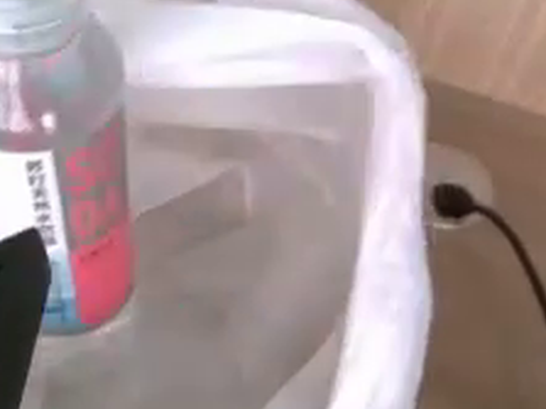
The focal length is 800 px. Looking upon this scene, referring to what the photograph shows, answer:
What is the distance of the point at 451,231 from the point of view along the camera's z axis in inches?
15.49

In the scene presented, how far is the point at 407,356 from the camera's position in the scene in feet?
0.798

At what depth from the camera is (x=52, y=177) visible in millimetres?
244

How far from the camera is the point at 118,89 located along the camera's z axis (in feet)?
0.824

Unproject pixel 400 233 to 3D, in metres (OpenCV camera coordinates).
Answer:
(0.040, 0.009, 0.249)

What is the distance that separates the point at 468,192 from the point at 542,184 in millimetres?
39

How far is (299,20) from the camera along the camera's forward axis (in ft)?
0.807

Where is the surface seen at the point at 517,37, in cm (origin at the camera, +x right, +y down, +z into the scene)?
(11.9, -8.0, 39.7)

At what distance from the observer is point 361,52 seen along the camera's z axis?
0.807 feet

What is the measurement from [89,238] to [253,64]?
81mm

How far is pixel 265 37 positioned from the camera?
252 mm

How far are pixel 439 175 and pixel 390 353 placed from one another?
0.184 metres

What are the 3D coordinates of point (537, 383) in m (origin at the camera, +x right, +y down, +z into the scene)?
(0.119, 0.080, 0.352)

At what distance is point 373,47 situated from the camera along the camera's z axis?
247mm

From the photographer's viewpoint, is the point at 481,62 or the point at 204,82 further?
the point at 481,62

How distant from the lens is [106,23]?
0.785 ft

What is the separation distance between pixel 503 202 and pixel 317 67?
0.186m

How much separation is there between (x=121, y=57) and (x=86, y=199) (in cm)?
4.7
